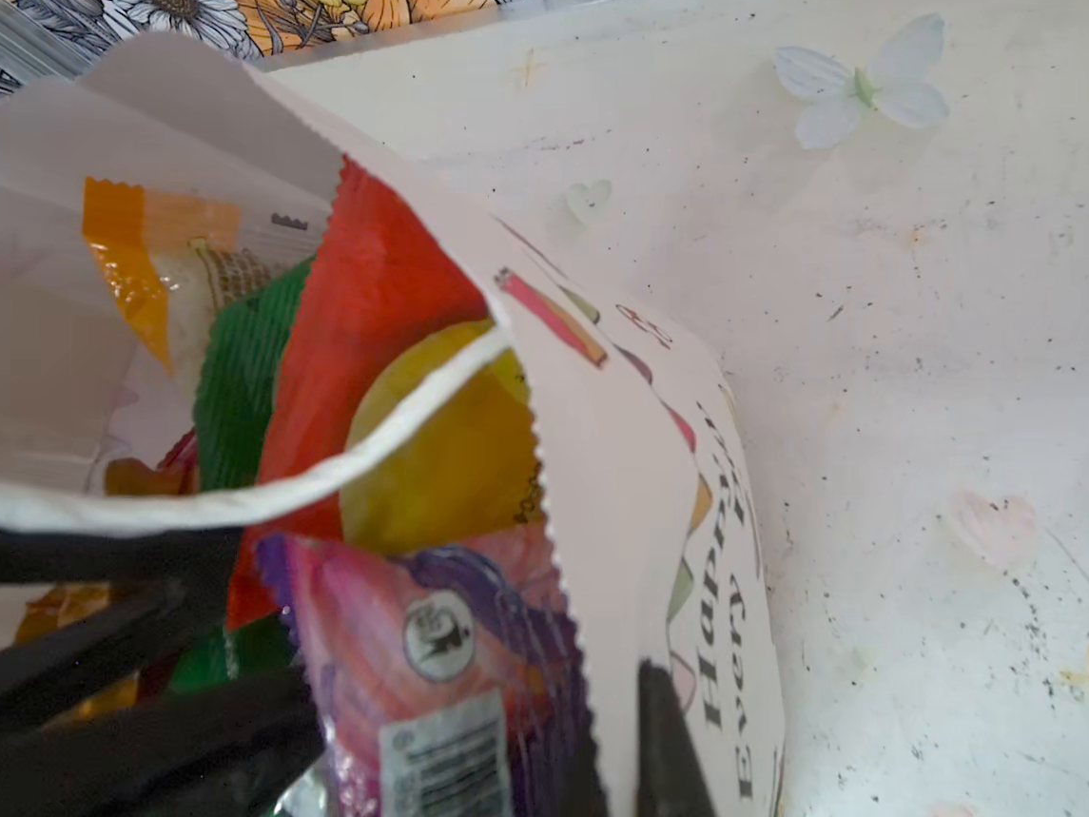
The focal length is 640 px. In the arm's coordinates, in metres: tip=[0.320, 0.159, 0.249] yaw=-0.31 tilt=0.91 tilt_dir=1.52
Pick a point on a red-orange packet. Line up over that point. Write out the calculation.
Red-orange packet: at (367, 301)
Where the gripper would land: (785, 654)
Error right in the picture ≈ -0.048 m
Error up in the picture ≈ 0.064 m
Picture right, in the arm's axes = (cos(yaw), sin(yaw)) = (cos(-0.31), sin(-0.31)) = (0.952, -0.305)
Picture up, in the arm's axes = (-sin(yaw), cos(yaw)) = (0.305, 0.952)
Move = error right × picture right + error up × picture up = -0.048 × (0.952, -0.305) + 0.064 × (0.305, 0.952) = (-0.026, 0.076) m
Target = tip + move = (0.320, 0.159) + (-0.026, 0.076) = (0.294, 0.235) m
Length of the move = √((-0.026)² + 0.076²) = 0.080 m
Lined up to begin with (within 0.02 m)? 0.080 ≥ 0.02, so no
